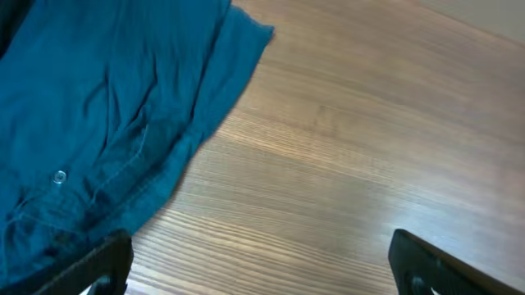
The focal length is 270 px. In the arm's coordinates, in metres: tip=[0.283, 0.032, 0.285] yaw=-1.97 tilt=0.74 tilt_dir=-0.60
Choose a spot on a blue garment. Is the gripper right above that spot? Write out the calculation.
Blue garment: at (126, 70)
Where the gripper would land: (224, 225)
Offset right in the image ≈ -0.141 m
Offset up in the image ≈ 0.198 m
Image right, in the arm's axes = (cos(yaw), sin(yaw)) = (cos(-1.97), sin(-1.97)) = (-0.389, -0.921)
Image up, in the arm's axes = (-sin(yaw), cos(yaw)) = (0.921, -0.389)
Move = offset right * image right + offset up * image up = -0.141 * (-0.389, -0.921) + 0.198 * (0.921, -0.389) = (0.237, 0.053) m
New position = tip + move = (0.283, 0.032) + (0.237, 0.053) = (0.520, 0.085) m
Distance to move = sqrt(0.237^2 + 0.053^2) = 0.243 m
Lined up (within 0.02 m)? 0.243 >= 0.02, so no
